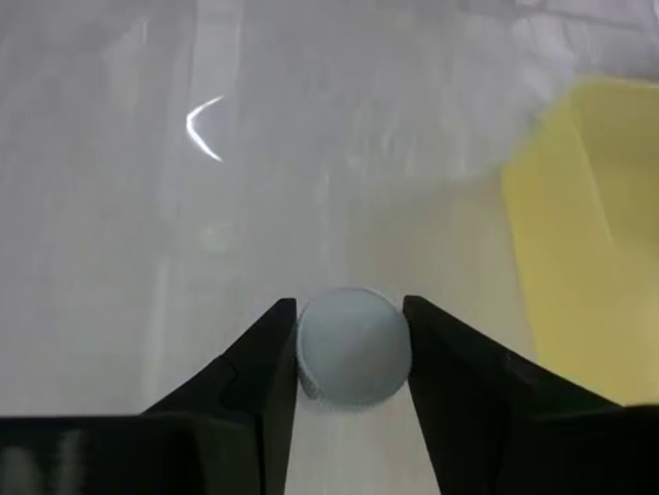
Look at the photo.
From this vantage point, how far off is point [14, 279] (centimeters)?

The depth is 18.7 centimeters.

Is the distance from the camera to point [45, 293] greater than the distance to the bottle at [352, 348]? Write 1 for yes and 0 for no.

1

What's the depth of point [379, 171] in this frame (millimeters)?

Point [379, 171] sits about 242 millimeters away.

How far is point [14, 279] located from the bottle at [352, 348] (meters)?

Somewhere around 0.170 meters.

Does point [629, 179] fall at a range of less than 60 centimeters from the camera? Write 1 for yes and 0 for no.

1

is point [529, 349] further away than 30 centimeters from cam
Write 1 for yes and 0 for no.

0

